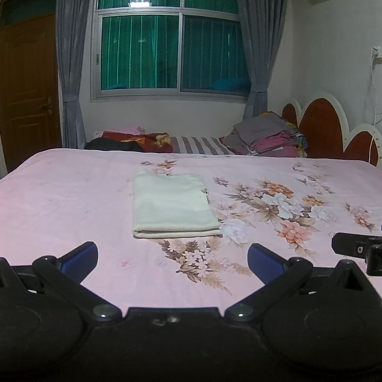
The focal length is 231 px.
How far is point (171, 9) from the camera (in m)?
1.724
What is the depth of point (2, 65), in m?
1.667
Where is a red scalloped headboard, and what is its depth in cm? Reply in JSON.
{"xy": [322, 128], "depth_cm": 152.5}
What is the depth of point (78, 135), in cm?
200.0
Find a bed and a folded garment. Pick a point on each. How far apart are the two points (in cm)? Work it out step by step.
Bed: pixel (55, 203), depth: about 51.4 cm
Folded garment: pixel (173, 207), depth: about 46.6 cm
Offset across the image: about 29.1 cm
Depth offset = 51.4 - 46.6 = 4.8 cm
Distance = sqrt(offset across the image^2 + depth offset^2) = sqrt(29.1^2 + 4.8^2) = 29.5 cm
